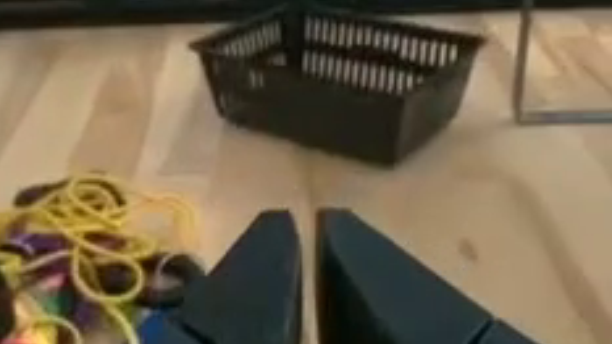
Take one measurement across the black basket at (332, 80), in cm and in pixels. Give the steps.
Actual span ≈ 15.9 cm
Opposite edges: (203, 60), (457, 105)
Span in pixels = √((457 - 203)² + (105 - 60)²) = 258 px
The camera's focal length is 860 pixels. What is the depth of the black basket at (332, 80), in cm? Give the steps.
Depth = focal length × actual span / span in pixels = 860 × 15.9 / 258 = 53.0 cm
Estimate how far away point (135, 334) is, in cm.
35.2
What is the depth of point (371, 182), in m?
0.477
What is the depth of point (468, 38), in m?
0.534
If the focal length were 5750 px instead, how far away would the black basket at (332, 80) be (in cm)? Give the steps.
Depth = focal length × actual span / span in pixels = 5750 × 15.9 / 258 = 354.4 cm
